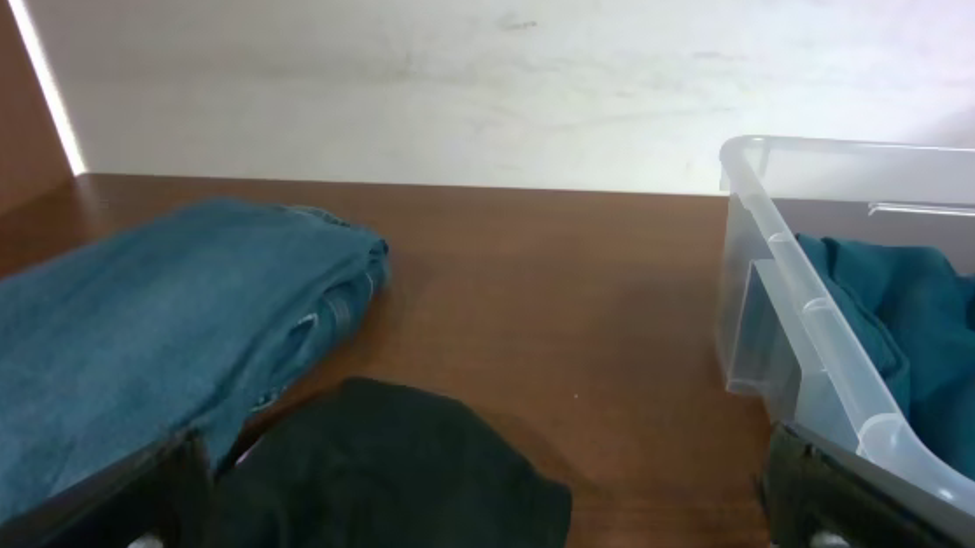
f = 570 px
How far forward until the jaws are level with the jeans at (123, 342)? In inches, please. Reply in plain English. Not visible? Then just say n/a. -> 7.1 inches or so.
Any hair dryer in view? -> No.
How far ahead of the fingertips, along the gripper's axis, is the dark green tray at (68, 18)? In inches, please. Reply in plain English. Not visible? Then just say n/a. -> n/a
